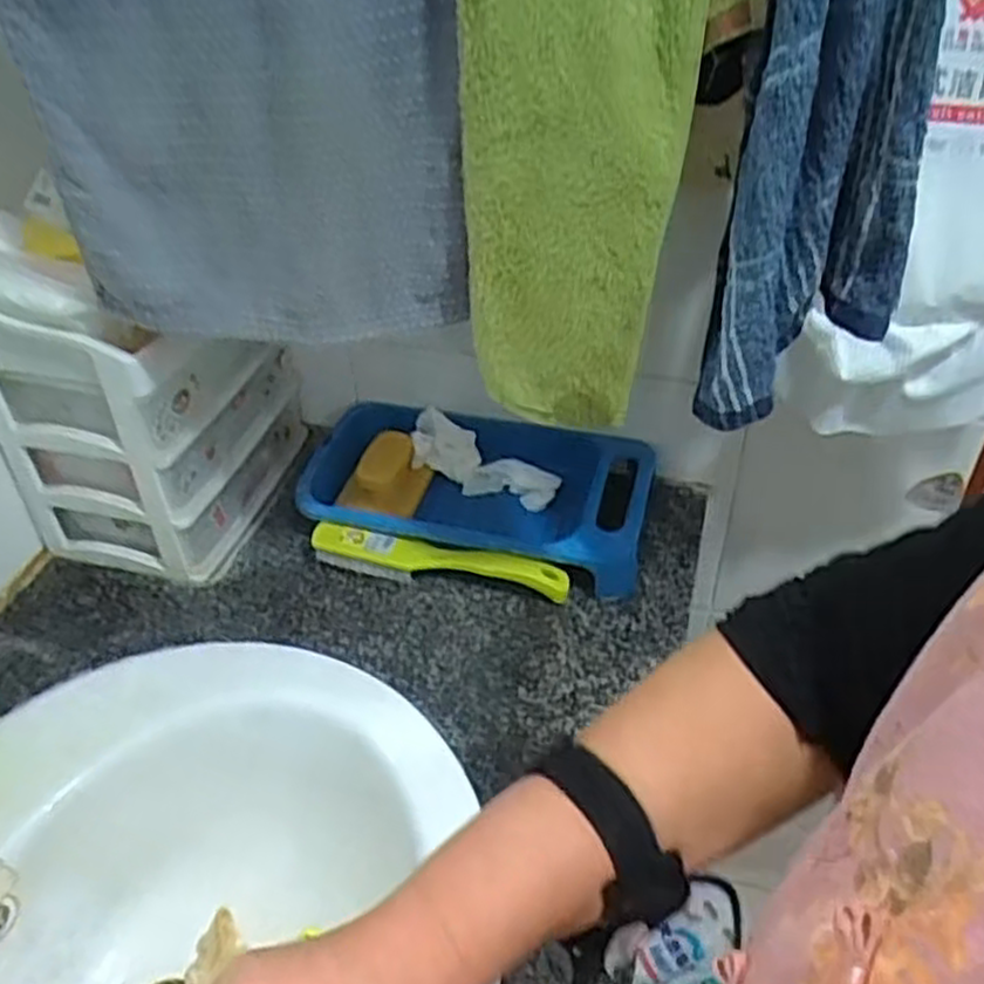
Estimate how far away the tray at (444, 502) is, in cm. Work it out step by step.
Edge pixels: (306, 466), (644, 525)
True size across the view: about 32.8 cm
Size in pixels = sqrt((644 - 306)^2 + (525 - 466)^2) = 343 px
Focal length: about 890 px
Distance = focal length * true size / size in pixels = 890 * 32.8 / 343 = 85.1 cm
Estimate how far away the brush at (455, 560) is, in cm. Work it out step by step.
Edge pixels: (310, 541), (570, 586)
True size across the view: about 23.4 cm
Size in pixels = sqrt((570 - 310)^2 + (586 - 541)^2) = 264 px
Distance = focal length * true size / size in pixels = 890 * 23.4 / 264 = 78.9 cm
